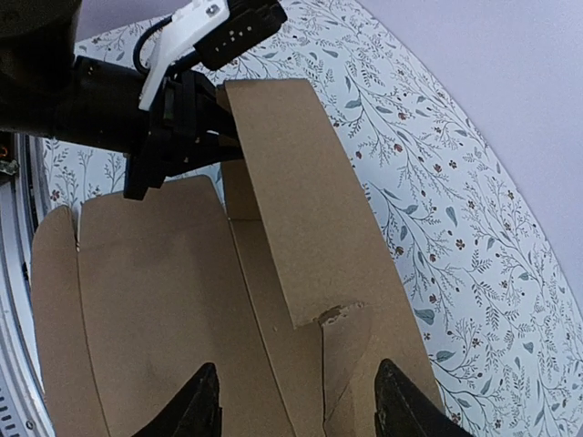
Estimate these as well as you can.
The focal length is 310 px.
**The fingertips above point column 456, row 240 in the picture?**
No

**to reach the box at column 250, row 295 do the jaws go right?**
No

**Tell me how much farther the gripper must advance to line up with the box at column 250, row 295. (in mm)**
191

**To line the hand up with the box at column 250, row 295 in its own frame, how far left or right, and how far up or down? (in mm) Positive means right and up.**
[-45, -120]

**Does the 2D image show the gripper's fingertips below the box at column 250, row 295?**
Yes

